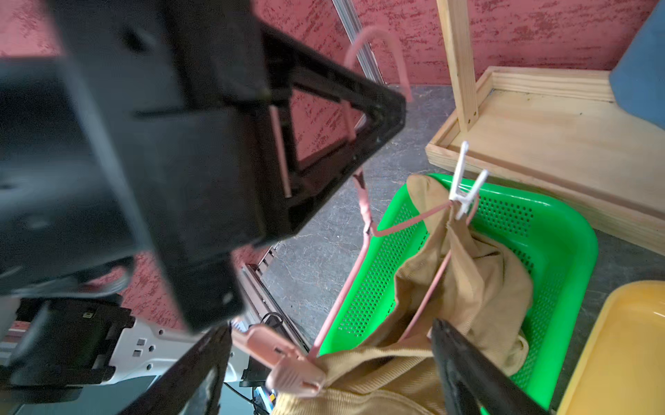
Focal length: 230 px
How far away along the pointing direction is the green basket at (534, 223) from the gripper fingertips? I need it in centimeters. 23.8 centimetres
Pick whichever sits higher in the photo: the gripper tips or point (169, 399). the gripper tips
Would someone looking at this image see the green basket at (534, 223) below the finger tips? no
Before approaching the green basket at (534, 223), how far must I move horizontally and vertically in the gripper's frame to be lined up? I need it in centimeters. 30.6 centimetres right, 9.4 centimetres down
